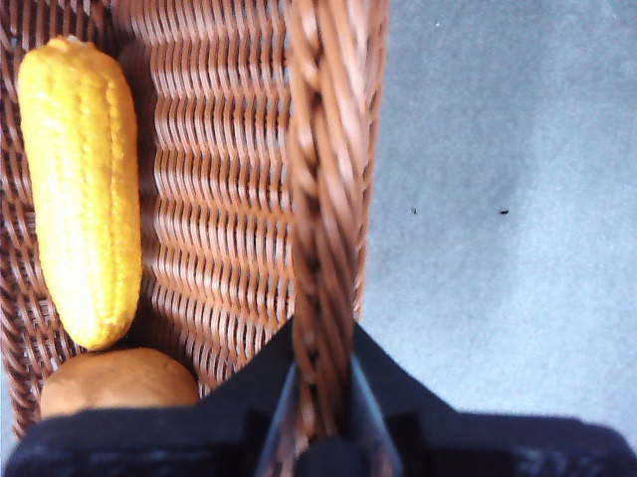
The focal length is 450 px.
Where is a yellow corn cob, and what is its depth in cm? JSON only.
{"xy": [86, 188], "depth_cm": 18.6}
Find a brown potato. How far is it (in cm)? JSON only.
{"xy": [114, 382], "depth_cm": 19.3}
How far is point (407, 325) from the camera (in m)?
0.30
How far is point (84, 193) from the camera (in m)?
0.19
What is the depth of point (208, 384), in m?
0.20
